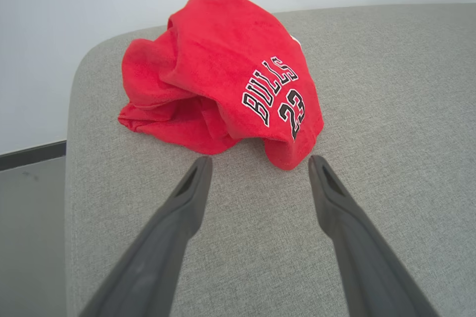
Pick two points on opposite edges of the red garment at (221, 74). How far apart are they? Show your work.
Real size ≈ 14.8 cm
Endpoints: (124, 55), (317, 94)
Apparent size = √((317 − 124)² + (94 − 55)²) = 197 px
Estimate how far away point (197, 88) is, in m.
0.143
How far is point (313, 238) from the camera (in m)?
0.192
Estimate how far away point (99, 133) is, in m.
0.247
